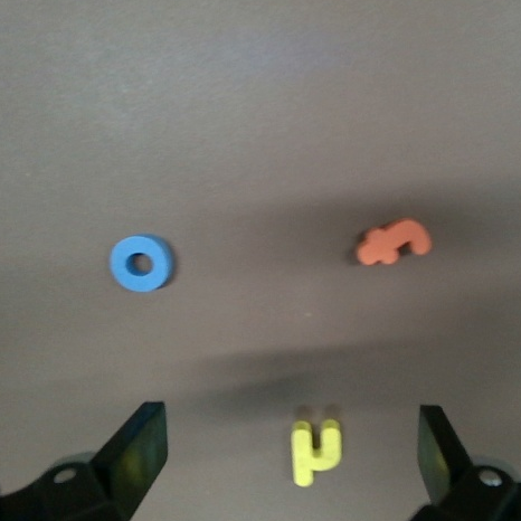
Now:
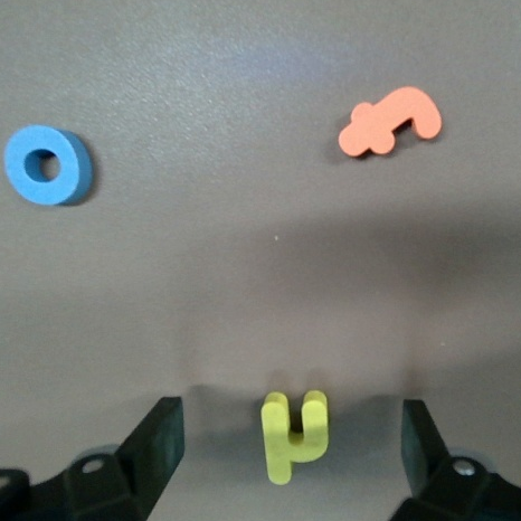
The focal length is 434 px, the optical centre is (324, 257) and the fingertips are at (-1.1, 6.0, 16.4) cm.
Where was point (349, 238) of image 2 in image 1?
[363, 317]
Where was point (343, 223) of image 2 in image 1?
[359, 307]
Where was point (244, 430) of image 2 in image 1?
[275, 448]
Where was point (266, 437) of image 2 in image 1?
[293, 453]
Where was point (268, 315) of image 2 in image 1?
[299, 367]
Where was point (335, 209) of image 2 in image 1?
[353, 297]
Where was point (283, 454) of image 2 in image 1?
[306, 465]
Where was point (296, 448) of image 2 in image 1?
[316, 461]
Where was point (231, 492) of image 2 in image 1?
[264, 493]
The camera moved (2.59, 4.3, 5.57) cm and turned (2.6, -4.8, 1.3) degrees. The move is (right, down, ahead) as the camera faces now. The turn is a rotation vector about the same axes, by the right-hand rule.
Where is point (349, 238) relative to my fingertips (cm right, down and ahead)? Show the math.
Match in image 1: (363, 317)
Lens distortion: small
Without the rotation = (363, 317) rotated by (-2.6, 4.8, -1.3) degrees = (402, 337)
Parallax in y = 337 - 238 = 99 px
Pixels from centre = 337 - 257 = 80 px
Depth = (focal length * move down - pixels from centre * move ahead) / parallax = (434 * 4.3 - 80 * 5.57) / 99 = (1866.2 - 445.6) / 99 = 1420.6 / 99 = 14.3 cm
Right of the camera = (x - centre x) * depth / focal length = (349 - 324) * 14.3 / 434 = 0.8 cm
Down from the camera = (y - centre y) * depth / focal length = (238 - 257) * 14.3 / 434 = -0.6 cm
From the fingertips = (right, down, depth) - fingertips = (0.8, -0.6, 14.3) - (-1.1, 6.0, 16.4) = (1.9, -6.6, -2.1) cm
If I closed now, would that point be between the fingertips? no
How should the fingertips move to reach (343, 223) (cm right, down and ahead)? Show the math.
Match in image 1: (359, 307)
Lens distortion: small
Without the rotation = (359, 307) rotated by (-2.6, 4.8, -1.3) degrees = (398, 326)
Parallax in y = 326 - 223 = 103 px
Pixels from centre = 326 - 257 = 69 px
Depth = (focal length * move down - pixels from centre * move ahead) / parallax = (434 * 4.3 - 69 * 5.57) / 103 = (1866.2 - 384.33) / 103 = 1481.87 / 103 = 14.4 cm
Right of the camera = (x - centre x) * depth / focal length = (343 - 324) * 14.4 / 434 = 0.6 cm
Down from the camera = (y - centre y) * depth / focal length = (223 - 257) * 14.4 / 434 = -1.1 cm
From the fingertips = (right, down, depth) - fingertips = (0.6, -1.1, 14.4) - (-1.1, 6.0, 16.4) = (1.7, -7.1, -2.0) cm
If I closed now, would that point be between the fingertips? no
